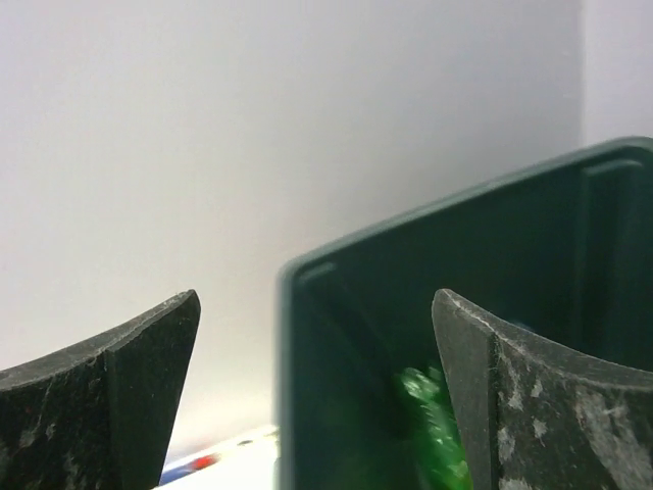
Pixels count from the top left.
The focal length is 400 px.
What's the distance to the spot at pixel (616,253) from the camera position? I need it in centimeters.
35.5
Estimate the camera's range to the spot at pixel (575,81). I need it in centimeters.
39.2
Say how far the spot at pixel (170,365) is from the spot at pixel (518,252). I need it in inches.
13.0
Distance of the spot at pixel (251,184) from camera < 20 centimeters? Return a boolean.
False
